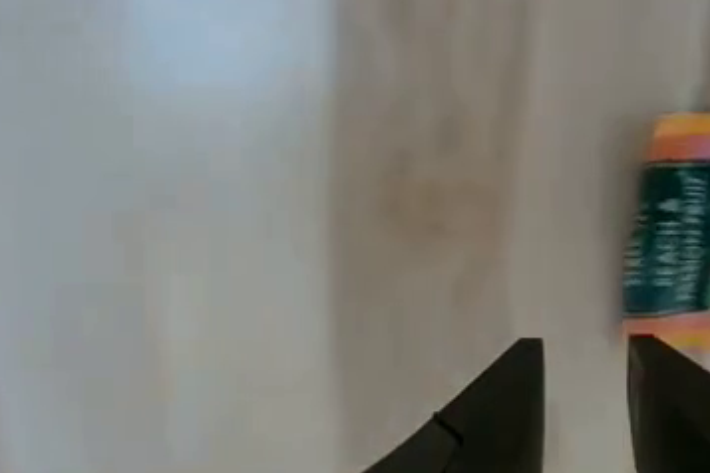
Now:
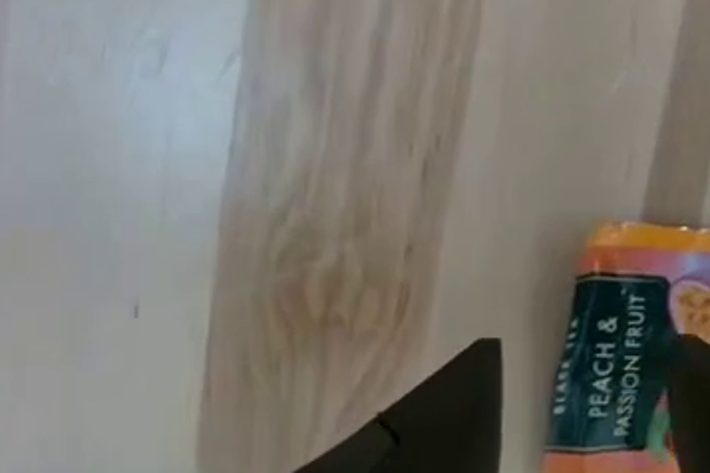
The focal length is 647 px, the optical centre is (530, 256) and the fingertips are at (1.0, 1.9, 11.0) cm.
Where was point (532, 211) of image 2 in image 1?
[599, 110]
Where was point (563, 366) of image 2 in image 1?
[633, 245]
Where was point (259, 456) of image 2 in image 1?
[384, 341]
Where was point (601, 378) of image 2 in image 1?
[666, 252]
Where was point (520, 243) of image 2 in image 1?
[590, 139]
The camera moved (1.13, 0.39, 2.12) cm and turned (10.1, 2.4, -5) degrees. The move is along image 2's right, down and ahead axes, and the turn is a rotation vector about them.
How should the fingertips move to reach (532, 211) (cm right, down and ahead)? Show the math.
In image 1: (599, 110)
Lens distortion: small
Corrected for the turn = (599, 110) rotated by (-10.1, -2.4, 5) degrees = (578, 232)
Disparity in x = 578 − 532 = 46 px
Pixels from centre = 578 − 530 = 48 px
Depth = (focal length × move right − pixels from centre × move ahead) / disparity = (647 × 1.13 − 48 × 2.12) / 46 = (731.11 − 101.76) / 46 = 629.35 / 46 = 13.7 cm
Right of the camera = (x − centre x) × depth / focal length = (532 − 530) × 13.7 / 647 = 0.0 cm
Down from the camera = (y − centre y) × depth / focal length = (211 − 256) × 13.7 / 647 = -1.0 cm
Offset = (right, down, depth) − fingertips = (0.0, -1.0, 13.7) − (1.0, 1.9, 11.0) = (-1.0, -2.9, 2.7) cm
Would closing now pinch that exact spot? no
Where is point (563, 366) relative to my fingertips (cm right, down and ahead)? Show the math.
In image 1: (633, 245)
Lens distortion: small
Corrected for the turn = (633, 245) rotated by (-10.1, -2.4, 5) degrees = (602, 368)
Disparity in x = 602 − 563 = 39 px
Pixels from centre = 602 − 530 = 72 px
Depth = (focal length × move right − pixels from centre × move ahead) / disparity = (647 × 1.13 − 72 × 2.12) / 39 = (731.11 − 152.64) / 39 = 578.47 / 39 = 14.8 cm
Right of the camera = (x − centre x) × depth / focal length = (563 − 530) × 14.8 / 647 = 0.8 cm
Down from the camera = (y − centre y) × depth / focal length = (366 − 256) × 14.8 / 647 = 2.5 cm
Offset = (right, down, depth) − fingertips = (0.8, 2.5, 14.8) − (1.0, 1.9, 11.0) = (-0.2, 0.6, 3.8) cm
Would closing now pinch that exact spot? no
